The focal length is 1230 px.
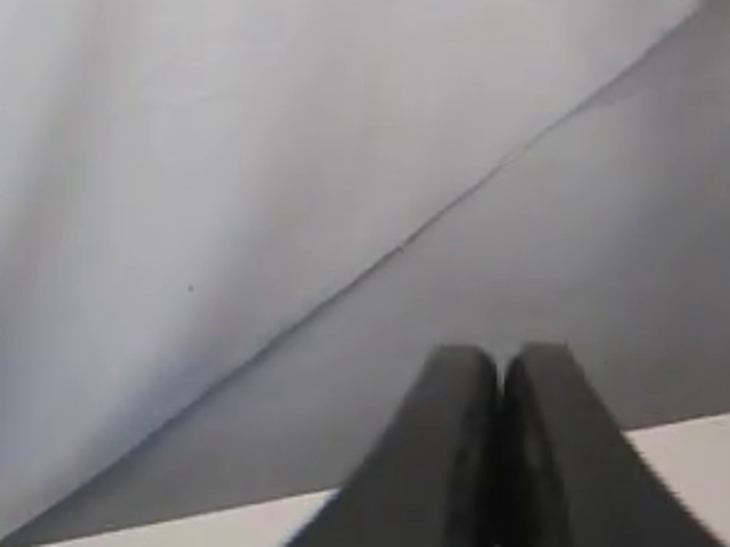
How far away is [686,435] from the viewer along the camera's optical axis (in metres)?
0.68

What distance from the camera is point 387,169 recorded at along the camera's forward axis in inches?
35.93

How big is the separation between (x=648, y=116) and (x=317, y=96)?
0.24 meters

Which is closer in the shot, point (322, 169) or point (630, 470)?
point (630, 470)

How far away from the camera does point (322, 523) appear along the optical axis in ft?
0.28

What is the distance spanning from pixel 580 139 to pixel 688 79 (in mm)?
88

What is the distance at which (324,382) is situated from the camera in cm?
98.3

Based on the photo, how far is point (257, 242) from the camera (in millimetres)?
947

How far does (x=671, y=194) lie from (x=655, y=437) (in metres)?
0.25

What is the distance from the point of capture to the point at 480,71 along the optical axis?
0.88m

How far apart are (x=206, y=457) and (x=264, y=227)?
201 mm

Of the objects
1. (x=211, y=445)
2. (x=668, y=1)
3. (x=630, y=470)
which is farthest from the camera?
(x=211, y=445)

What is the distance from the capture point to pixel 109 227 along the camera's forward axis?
958mm

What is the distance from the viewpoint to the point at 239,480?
102.3cm

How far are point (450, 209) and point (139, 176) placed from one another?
234mm

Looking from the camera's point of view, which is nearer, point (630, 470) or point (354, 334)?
point (630, 470)

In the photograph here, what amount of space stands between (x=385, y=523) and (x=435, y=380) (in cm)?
2.4

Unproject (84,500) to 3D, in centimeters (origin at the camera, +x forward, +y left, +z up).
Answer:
(104.4, 22.2, -17.9)

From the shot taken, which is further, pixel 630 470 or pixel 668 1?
pixel 668 1

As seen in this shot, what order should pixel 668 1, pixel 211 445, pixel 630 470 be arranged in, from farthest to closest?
pixel 211 445 > pixel 668 1 > pixel 630 470

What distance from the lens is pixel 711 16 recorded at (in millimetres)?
836

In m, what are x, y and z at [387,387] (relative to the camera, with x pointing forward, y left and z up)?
(0.977, -0.018, -0.088)

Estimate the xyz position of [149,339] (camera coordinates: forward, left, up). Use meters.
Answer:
(0.985, 0.165, -0.050)
